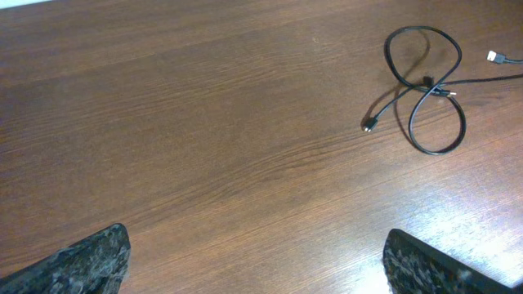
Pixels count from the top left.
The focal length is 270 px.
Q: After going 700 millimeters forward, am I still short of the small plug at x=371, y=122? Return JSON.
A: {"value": false}
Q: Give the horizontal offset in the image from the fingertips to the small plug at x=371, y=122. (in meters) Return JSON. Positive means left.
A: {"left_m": -0.197}
